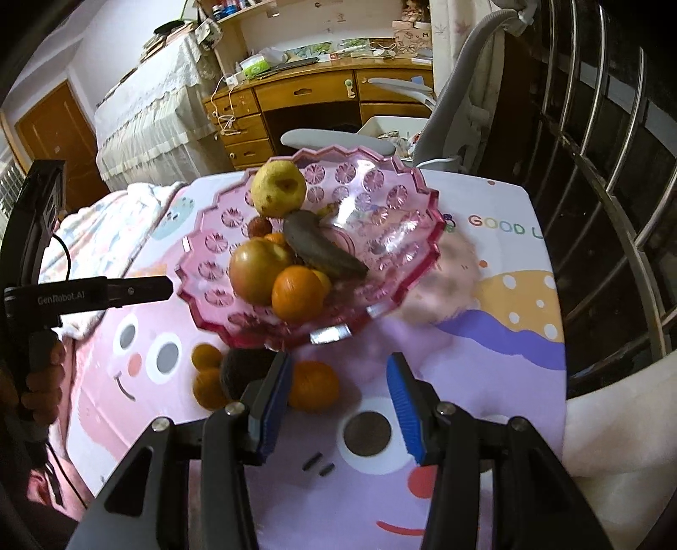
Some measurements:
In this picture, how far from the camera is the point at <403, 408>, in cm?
Somewhere near 8.8 centimeters.
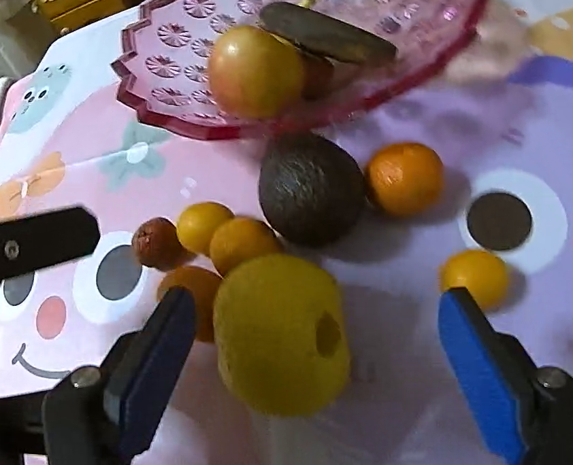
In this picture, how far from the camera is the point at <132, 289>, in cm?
Somewhere near 26.3 centimeters.
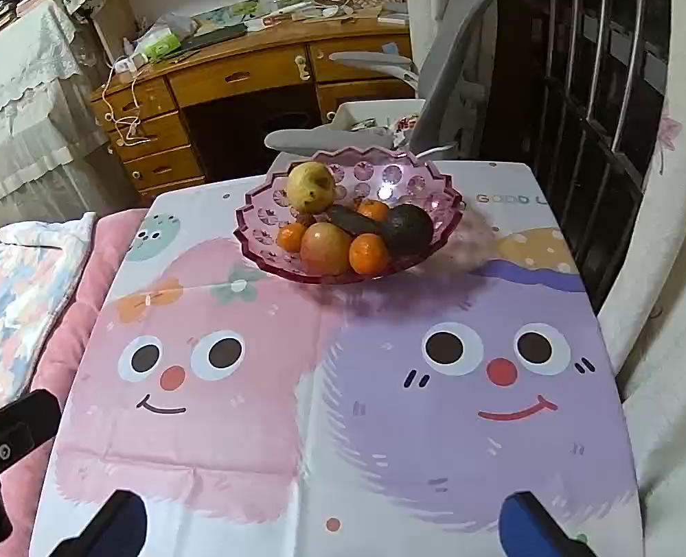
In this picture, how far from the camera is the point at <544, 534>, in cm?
Somewhere near 7.8 centimeters.
